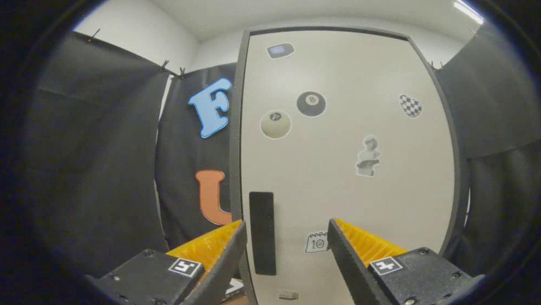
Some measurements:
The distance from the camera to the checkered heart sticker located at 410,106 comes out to 208 mm.
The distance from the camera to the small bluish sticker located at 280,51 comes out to 270 mm.
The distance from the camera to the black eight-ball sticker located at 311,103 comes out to 241 mm.
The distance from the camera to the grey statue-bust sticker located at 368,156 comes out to 213 mm.
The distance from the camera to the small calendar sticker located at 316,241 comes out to 206 mm.
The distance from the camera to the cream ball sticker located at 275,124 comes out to 245 mm.
